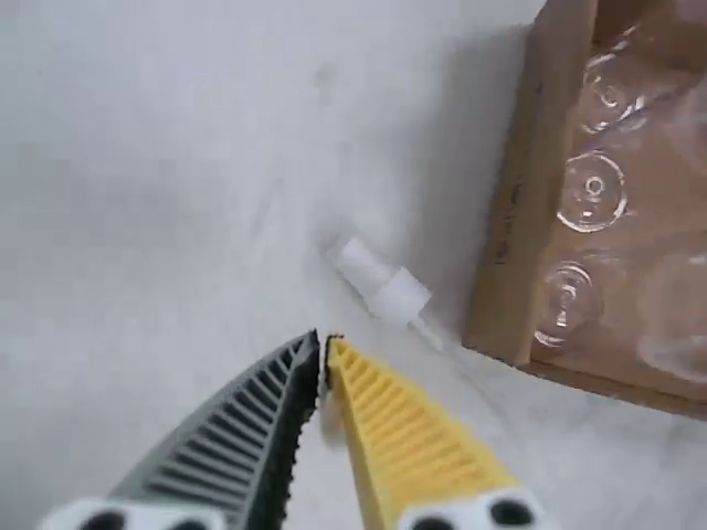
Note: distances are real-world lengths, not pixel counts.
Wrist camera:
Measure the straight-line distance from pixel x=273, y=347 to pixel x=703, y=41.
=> 224 mm
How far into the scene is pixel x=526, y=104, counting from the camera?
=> 209 mm
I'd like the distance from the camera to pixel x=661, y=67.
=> 233 mm
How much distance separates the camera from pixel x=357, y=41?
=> 227 mm
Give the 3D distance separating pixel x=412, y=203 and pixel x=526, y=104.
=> 62 mm
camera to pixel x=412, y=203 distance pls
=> 218 mm
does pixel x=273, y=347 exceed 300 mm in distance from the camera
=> no
